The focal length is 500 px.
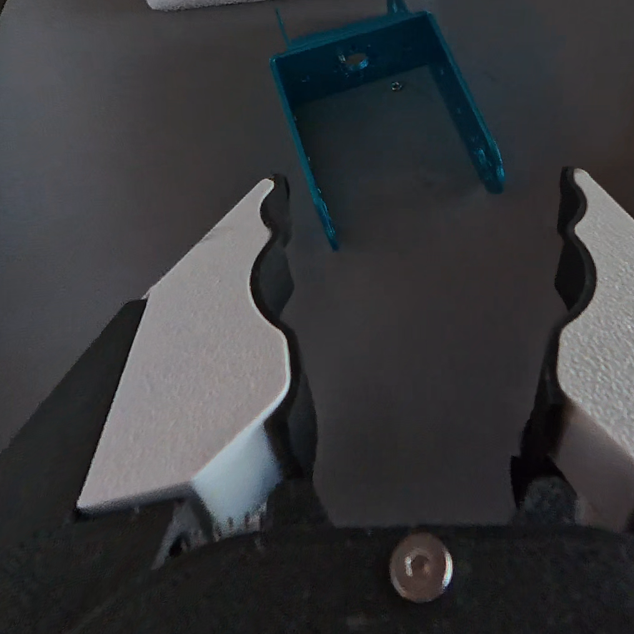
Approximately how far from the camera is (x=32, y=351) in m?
0.18

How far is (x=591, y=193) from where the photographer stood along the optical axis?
103 millimetres

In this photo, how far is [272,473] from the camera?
80mm

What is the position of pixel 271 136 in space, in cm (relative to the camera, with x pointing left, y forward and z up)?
(1.5, 17.6, 6.5)

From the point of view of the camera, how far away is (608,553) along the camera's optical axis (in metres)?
0.05

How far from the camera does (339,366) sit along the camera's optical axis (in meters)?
0.16

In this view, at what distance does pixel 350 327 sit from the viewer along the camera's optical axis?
0.16 metres

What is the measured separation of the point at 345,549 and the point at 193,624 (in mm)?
15

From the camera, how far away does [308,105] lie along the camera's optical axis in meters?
0.18

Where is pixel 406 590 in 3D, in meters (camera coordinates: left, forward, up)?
(-0.010, 0.057, -0.027)

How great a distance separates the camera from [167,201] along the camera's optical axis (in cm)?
17.9

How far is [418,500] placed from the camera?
144mm

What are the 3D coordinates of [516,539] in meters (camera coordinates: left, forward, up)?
(-0.021, 0.054, -0.022)
